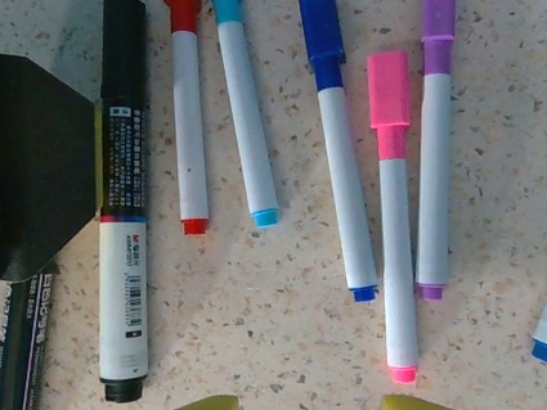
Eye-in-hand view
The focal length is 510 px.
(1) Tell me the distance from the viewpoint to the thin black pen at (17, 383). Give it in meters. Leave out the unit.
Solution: 0.188
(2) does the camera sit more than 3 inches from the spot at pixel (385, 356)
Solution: Yes.
